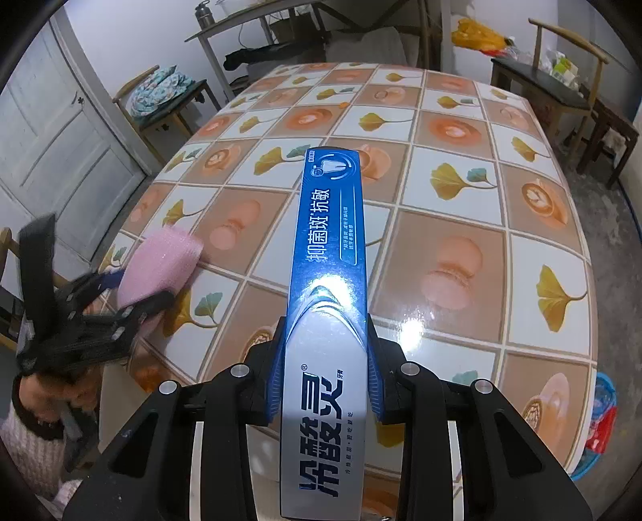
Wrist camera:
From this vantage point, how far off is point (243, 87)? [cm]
It's 138.7 centimetres away.
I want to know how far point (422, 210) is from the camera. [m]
Point (422, 210) sits about 0.193 metres away.
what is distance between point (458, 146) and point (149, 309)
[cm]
Roughly 33.7 centimetres in a straight line.
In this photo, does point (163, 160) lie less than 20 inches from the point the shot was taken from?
No
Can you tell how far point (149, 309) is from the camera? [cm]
Close to 15.2 centimetres.
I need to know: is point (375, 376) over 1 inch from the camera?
Yes
